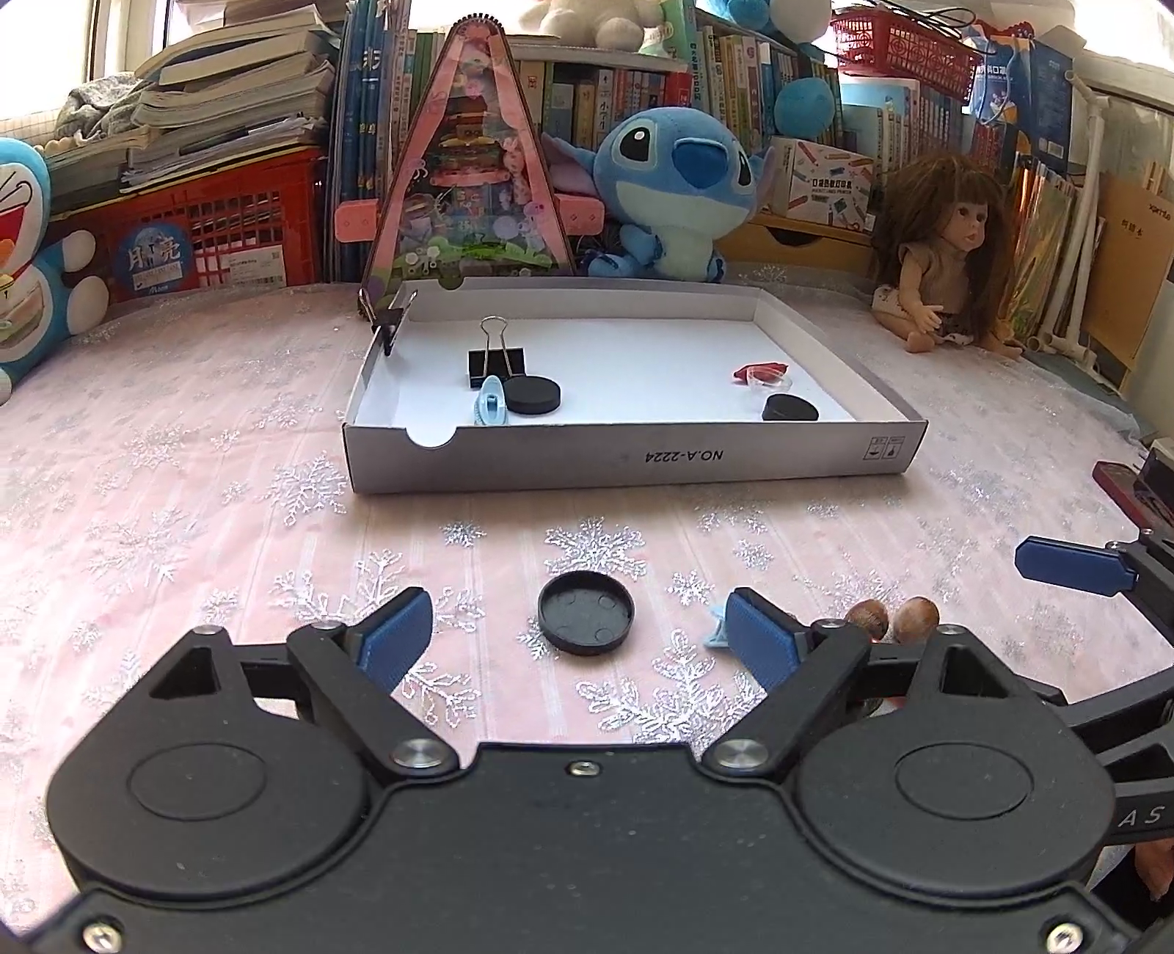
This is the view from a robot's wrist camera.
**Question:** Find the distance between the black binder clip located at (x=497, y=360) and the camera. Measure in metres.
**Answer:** I'd say 0.319 metres.

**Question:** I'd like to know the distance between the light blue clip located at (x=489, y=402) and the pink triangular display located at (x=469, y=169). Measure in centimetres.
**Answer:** That's roughly 22.4 centimetres.

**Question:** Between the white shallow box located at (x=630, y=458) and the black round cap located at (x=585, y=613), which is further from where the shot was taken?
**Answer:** The white shallow box is farther.

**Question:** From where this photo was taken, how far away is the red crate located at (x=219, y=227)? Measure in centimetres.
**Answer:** That's 40.7 centimetres.

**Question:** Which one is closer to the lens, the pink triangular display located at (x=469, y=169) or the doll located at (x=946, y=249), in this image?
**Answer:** The pink triangular display, by the look of it.

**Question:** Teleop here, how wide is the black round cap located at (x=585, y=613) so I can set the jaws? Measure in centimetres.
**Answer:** It's about 3.4 centimetres across.

